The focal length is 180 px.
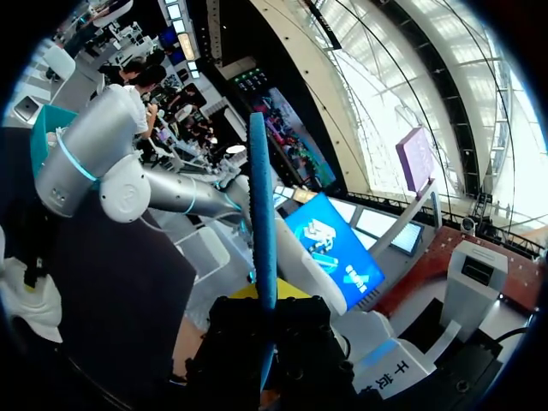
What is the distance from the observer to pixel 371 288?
137.3cm

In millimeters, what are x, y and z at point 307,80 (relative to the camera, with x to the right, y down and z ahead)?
(1076, -3944, 4411)

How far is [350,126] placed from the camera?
4964 millimetres

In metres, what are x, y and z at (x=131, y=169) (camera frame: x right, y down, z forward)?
(-0.195, -0.055, 0.190)

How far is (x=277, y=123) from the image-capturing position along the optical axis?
5882 mm

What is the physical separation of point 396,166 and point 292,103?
4054 mm

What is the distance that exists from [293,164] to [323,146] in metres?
1.271

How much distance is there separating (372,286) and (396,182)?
4301mm

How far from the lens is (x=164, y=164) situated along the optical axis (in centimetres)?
212.8

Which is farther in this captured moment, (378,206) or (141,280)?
(378,206)

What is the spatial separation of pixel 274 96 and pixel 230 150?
2.544 meters

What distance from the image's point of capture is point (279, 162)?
6.470 metres

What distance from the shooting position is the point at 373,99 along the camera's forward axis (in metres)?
3.871

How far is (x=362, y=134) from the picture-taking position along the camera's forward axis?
4.754 meters

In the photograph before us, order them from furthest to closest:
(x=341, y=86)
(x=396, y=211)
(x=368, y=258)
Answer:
(x=341, y=86)
(x=396, y=211)
(x=368, y=258)

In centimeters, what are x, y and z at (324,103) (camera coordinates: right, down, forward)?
(165.9, -336.8, 484.9)

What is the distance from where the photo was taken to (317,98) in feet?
15.769

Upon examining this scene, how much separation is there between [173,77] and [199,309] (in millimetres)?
7968

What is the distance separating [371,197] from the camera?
520.7 cm

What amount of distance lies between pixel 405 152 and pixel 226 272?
3.095m

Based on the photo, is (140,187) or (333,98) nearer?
(140,187)

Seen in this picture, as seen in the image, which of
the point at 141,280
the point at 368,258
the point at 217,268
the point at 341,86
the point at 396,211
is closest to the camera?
the point at 141,280

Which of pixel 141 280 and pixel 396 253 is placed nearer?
pixel 141 280
